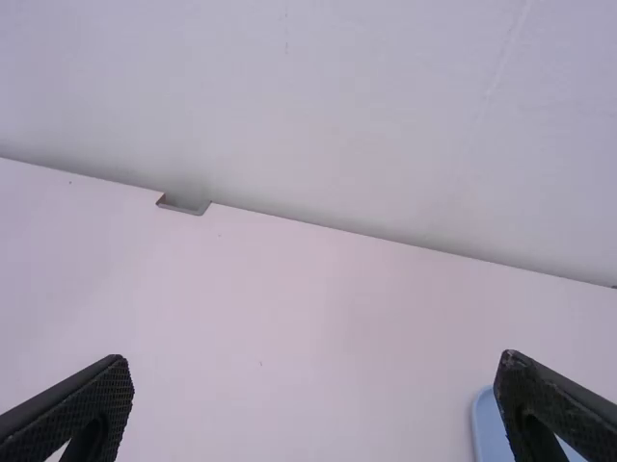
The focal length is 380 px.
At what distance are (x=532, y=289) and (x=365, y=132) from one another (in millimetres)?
271

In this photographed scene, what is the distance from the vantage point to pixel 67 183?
49.7cm

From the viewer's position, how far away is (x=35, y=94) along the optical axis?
0.477 m

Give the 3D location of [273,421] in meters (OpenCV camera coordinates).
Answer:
(-0.029, 0.148, 0.299)

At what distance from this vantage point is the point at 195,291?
388 millimetres

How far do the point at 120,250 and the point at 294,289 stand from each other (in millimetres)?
198

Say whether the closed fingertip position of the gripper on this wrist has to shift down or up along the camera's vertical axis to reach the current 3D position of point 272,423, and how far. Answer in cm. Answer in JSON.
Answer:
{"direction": "down", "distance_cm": 11.4}

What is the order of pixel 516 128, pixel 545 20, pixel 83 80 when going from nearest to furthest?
pixel 545 20 < pixel 516 128 < pixel 83 80

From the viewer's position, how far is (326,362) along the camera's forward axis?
344 millimetres

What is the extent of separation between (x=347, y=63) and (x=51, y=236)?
374 mm

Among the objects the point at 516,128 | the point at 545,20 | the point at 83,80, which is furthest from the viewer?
the point at 83,80

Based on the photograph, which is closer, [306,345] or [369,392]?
[369,392]

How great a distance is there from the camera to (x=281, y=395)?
31.6 centimetres

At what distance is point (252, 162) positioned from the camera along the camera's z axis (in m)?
0.474

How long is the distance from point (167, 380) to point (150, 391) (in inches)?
0.56

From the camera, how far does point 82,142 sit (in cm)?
51.0

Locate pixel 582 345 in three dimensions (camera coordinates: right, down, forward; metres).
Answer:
(0.284, 0.114, 0.390)

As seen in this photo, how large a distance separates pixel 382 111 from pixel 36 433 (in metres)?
0.395

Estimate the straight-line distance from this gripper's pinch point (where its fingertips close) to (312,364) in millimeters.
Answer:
259

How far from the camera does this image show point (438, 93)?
37.8 centimetres

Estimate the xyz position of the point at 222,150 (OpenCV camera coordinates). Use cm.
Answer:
(-10.9, -10.6, 47.2)

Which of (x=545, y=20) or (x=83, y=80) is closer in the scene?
(x=545, y=20)

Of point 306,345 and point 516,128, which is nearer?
point 306,345

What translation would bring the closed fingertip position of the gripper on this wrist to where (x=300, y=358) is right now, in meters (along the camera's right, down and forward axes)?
(-0.009, 0.077, 0.249)

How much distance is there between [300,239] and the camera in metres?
0.466

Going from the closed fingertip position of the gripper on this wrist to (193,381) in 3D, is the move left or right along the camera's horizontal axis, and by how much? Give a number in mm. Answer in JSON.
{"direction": "left", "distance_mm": 98}

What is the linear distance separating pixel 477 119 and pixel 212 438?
381 mm
